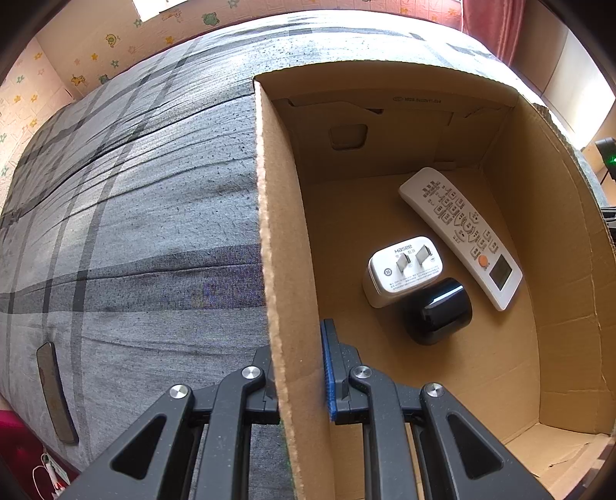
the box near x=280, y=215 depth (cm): 8
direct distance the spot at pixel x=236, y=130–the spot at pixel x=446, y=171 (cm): 24
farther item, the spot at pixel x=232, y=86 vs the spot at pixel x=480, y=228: spot at pixel x=232, y=86
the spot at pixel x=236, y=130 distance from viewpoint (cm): 25
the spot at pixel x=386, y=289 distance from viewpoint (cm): 12
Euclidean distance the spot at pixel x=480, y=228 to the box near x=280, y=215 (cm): 17
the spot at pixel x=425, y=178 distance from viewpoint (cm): 17
